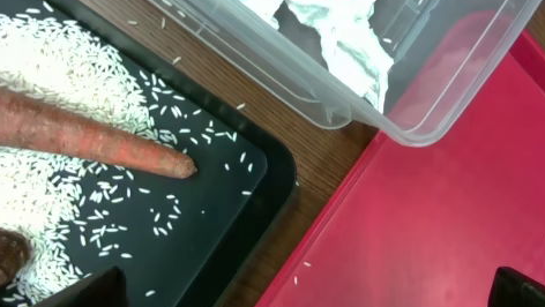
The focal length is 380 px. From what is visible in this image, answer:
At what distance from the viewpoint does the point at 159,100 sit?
0.245m

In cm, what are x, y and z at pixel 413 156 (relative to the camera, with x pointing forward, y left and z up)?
(28.4, -11.1, -0.2)

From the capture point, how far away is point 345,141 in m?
0.276

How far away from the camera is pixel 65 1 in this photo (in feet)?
0.737

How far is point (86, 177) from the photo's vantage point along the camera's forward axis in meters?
0.242

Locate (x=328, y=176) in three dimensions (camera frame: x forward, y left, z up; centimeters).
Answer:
(27.7, -4.2, -1.7)

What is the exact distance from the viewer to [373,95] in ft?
0.723

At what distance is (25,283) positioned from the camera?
24.2cm

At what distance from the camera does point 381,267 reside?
0.291m

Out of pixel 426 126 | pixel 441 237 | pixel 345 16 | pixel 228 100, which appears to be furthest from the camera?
pixel 441 237

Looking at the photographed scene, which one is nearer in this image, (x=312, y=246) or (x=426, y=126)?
(x=426, y=126)

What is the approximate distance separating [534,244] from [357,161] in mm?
198

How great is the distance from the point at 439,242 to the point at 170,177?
21.9 cm

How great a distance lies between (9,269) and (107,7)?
0.529 ft

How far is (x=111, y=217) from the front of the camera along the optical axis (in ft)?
0.813

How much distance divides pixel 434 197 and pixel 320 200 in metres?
0.097

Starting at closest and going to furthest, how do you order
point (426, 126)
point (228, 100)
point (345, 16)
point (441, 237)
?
1. point (426, 126)
2. point (345, 16)
3. point (228, 100)
4. point (441, 237)

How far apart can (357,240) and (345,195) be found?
0.125ft

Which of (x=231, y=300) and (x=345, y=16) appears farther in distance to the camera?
(x=231, y=300)

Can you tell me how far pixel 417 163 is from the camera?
0.286m

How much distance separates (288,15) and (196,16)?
58 millimetres

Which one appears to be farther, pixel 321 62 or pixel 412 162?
pixel 412 162

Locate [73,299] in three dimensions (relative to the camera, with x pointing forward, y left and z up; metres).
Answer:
(0.079, 0.040, -0.029)
